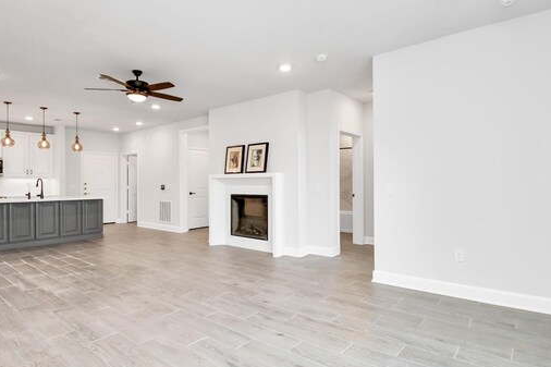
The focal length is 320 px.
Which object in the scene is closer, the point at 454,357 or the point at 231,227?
the point at 454,357

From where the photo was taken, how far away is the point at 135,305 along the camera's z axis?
3.13 metres

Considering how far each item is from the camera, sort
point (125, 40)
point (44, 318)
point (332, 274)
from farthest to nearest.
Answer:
point (332, 274)
point (125, 40)
point (44, 318)

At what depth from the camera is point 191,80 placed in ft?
15.8

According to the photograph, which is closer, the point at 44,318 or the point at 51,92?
the point at 44,318

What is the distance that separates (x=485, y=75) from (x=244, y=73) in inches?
113

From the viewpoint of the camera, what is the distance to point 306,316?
295 centimetres

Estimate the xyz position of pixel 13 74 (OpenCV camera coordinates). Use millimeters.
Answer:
(-3736, -1552, 4389)

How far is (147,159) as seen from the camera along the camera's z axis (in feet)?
28.8

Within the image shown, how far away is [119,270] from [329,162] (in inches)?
140

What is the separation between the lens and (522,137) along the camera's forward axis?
3.22 metres

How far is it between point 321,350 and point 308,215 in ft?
10.8

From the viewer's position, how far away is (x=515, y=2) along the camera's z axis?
2955mm

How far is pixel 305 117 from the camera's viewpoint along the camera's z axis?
560 centimetres

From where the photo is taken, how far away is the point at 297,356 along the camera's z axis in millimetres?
2278

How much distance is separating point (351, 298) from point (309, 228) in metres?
2.22

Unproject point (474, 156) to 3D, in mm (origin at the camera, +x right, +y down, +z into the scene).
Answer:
(2033, -281, 3434)

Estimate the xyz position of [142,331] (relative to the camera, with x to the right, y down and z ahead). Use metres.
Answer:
(-1.09, 1.21, 2.59)

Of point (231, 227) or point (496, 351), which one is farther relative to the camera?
point (231, 227)

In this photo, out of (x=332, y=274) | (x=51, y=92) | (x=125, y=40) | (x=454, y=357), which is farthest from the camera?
(x=51, y=92)

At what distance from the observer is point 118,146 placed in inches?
382

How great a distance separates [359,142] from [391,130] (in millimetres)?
2506

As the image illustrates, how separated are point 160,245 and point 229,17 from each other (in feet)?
14.9
